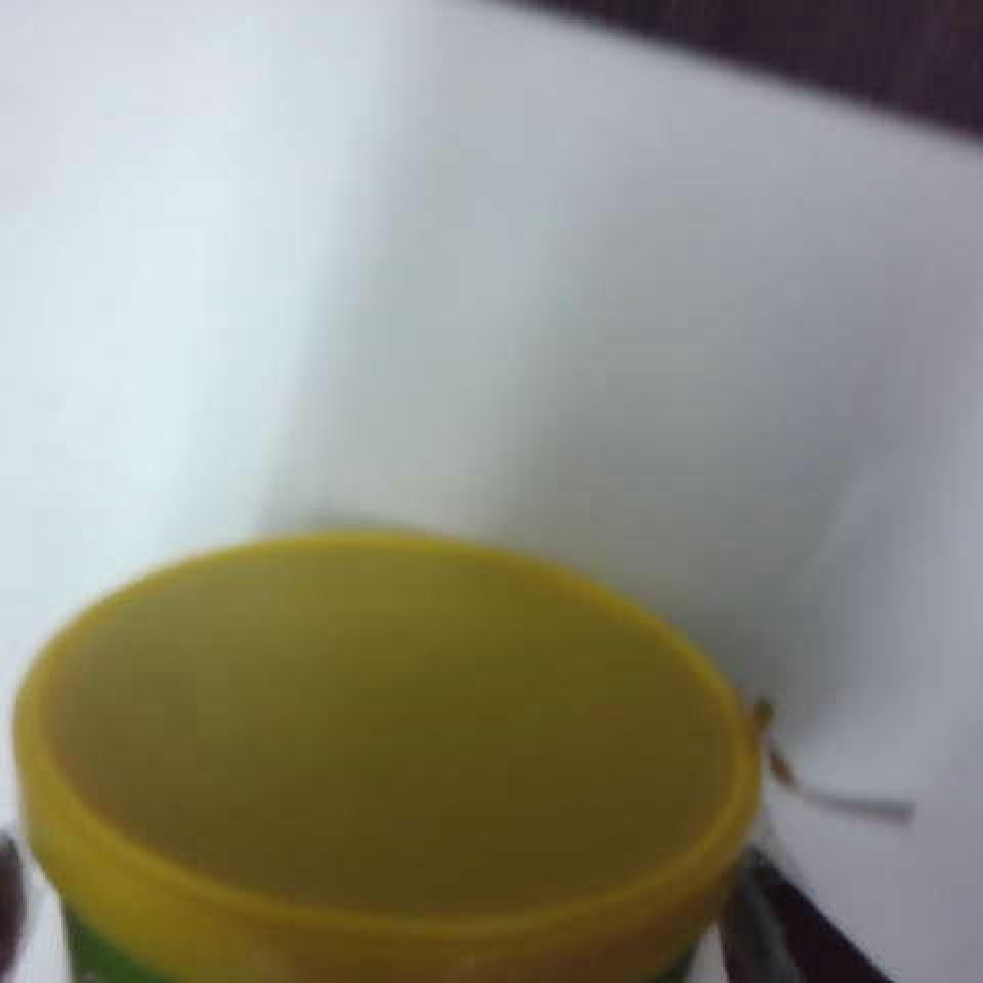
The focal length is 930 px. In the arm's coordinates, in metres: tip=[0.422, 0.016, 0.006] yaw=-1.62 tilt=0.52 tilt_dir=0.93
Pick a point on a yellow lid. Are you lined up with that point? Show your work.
Yellow lid: pixel (340, 756)
Spot straight below the gripper: (350, 851)
Offset right in the picture ≈ -0.001 m
Offset up in the picture ≈ 0.010 m
Picture right, in the arm's axes = (cos(yaw), sin(yaw)) = (cos(-1.62), sin(-1.62)) = (-0.049, -0.999)
Picture up, in the arm's axes = (-sin(yaw), cos(yaw)) = (0.999, -0.049)
Move = offset right × picture right + offset up × picture up = -0.001 × (-0.049, -0.999) + 0.010 × (0.999, -0.049) = (0.010, 0.001) m
Target = tip + move = (0.422, 0.016) + (0.010, 0.001) = (0.432, 0.017) m
Length of the move = √(0.010² + 0.001²) = 0.010 m
Lined up (within 0.02 m)? 0.010 < 0.02, so yes
